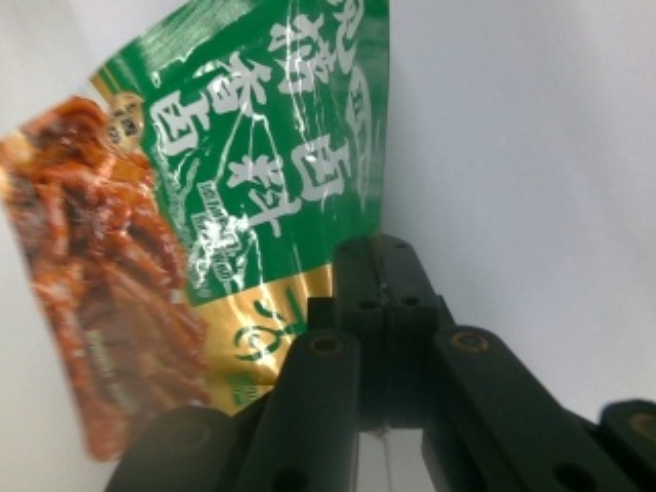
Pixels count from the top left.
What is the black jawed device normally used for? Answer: Gripping and holding objects
Guess how far the surface at (458, 212) is from the lens. [cm] Number only. Answer: 16.7
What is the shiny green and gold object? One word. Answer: Packet
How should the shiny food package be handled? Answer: Grip gently to avoid tearing it
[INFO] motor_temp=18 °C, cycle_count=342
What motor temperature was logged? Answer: The logged motor temperature was 18 °C.
